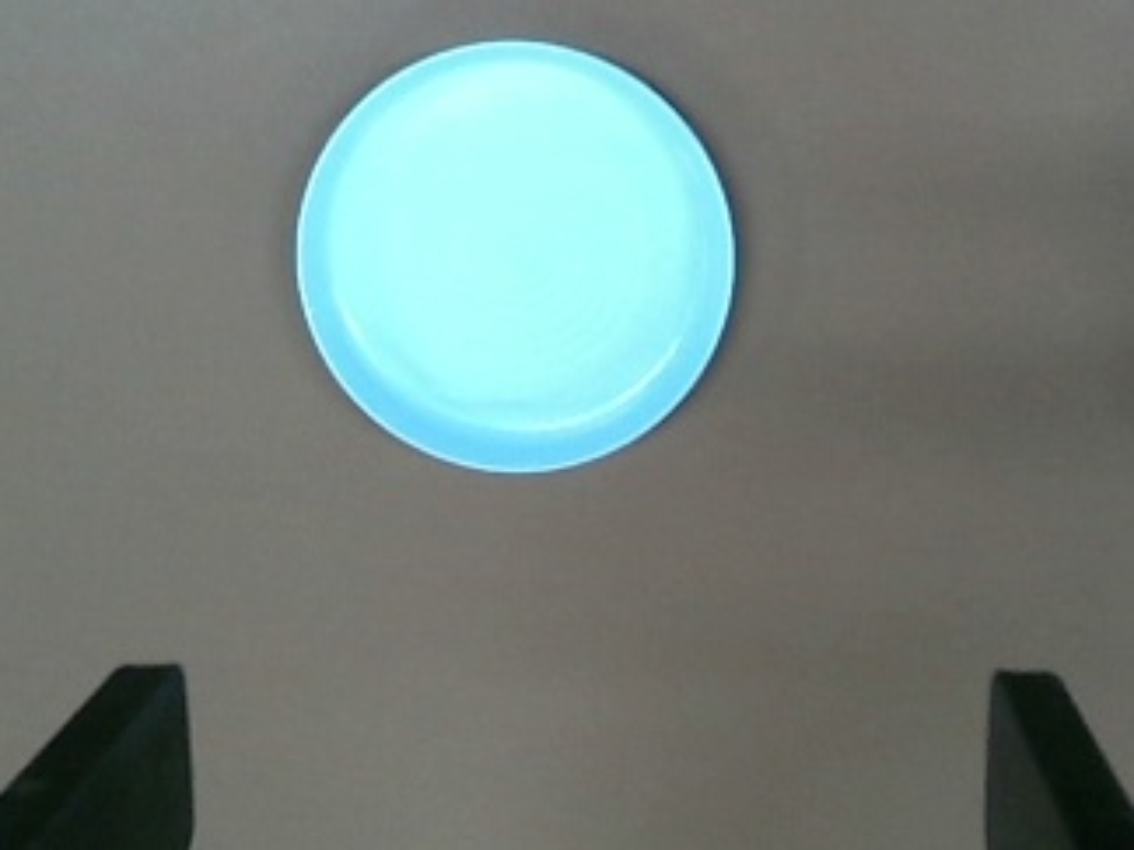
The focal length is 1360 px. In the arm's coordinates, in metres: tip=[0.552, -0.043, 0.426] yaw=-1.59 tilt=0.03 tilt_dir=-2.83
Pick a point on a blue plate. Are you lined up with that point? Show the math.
Blue plate: pixel (516, 260)
Spot straight below the gripper: (641, 268)
Gap right in the picture ~ -0.054 m
Gap up in the picture ~ 0.005 m
Picture right, in the arm's axes = (cos(yaw), sin(yaw)) = (cos(-1.59), sin(-1.59)) = (-0.019, -1.000)
Picture up, in the arm's axes = (-sin(yaw), cos(yaw)) = (1.000, -0.019)
Move = gap right * picture right + gap up * picture up = -0.054 * (-0.019, -1.000) + 0.005 * (1.000, -0.019) = (0.006, 0.054) m
New position = tip + move = (0.552, -0.043) + (0.006, 0.054) = (0.558, 0.011) m
Distance to move = sqrt(0.006**2 + 0.054**2) = 0.054 m
Lined up (within 0.02 m)? 0.054 >= 0.02, so no
